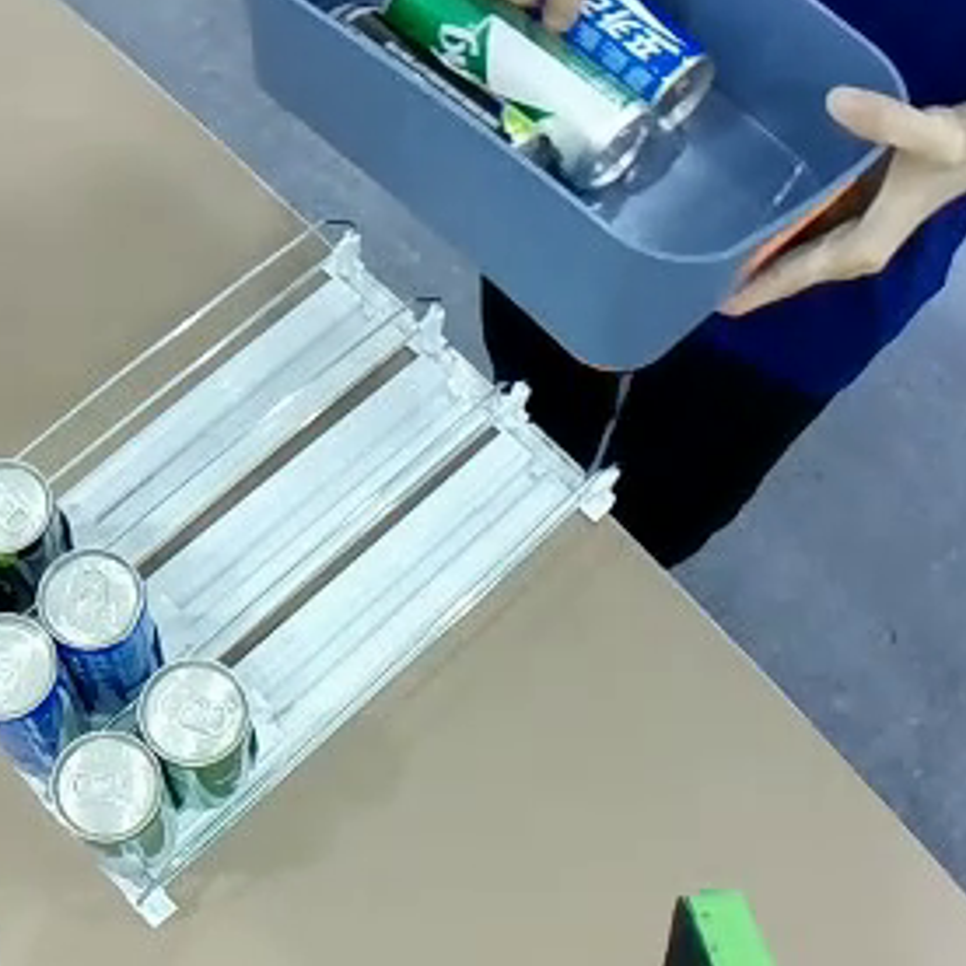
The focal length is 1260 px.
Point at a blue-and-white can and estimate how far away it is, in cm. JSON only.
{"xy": [92, 610], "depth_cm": 59.4}
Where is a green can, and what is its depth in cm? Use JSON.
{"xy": [442, 8], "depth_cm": 56.0}
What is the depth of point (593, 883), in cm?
69.7
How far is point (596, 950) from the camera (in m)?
0.685
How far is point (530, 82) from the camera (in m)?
0.547
